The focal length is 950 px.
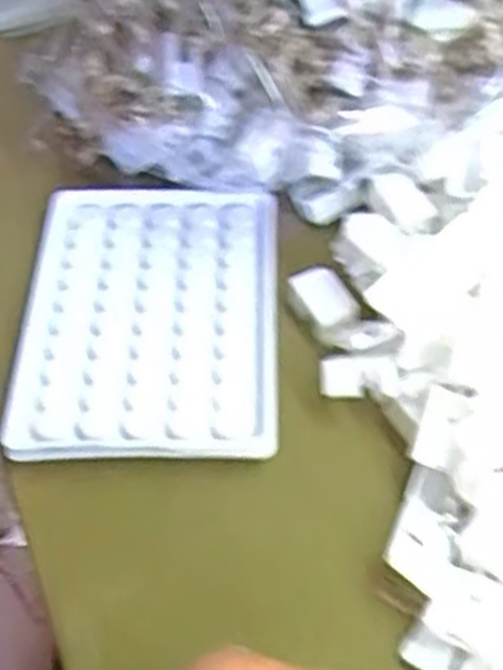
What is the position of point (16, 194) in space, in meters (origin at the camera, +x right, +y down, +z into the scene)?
(-0.105, -0.063, 0.428)

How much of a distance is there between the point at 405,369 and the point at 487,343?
31mm

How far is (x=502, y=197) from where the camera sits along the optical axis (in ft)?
1.180

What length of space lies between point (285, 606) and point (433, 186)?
17.4 centimetres

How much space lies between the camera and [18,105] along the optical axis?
1.425 ft

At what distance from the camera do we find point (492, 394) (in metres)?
0.316

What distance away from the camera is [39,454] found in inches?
13.25

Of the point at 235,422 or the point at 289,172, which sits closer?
the point at 235,422

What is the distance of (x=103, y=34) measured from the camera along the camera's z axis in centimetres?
39.1

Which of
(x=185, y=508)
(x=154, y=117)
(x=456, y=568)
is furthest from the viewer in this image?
(x=154, y=117)

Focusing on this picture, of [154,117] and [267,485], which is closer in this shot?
[267,485]

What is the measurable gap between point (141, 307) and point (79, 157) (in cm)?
8.8

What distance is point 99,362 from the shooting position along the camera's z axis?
1.181 ft

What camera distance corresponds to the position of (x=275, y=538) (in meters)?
0.330

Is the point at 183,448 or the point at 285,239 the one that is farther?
the point at 285,239

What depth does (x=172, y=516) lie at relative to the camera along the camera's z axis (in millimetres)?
335

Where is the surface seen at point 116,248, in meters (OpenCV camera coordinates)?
(-0.056, -0.036, 0.395)

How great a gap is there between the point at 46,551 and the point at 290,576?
84 mm

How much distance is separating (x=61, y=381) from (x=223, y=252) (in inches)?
3.34

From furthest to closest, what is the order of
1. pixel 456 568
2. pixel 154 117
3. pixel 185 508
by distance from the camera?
pixel 154 117 > pixel 185 508 > pixel 456 568

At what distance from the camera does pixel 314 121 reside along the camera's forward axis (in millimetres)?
360

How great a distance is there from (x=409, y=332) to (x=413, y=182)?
84 millimetres

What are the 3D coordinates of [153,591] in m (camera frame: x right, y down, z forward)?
(-0.033, 0.086, 0.327)
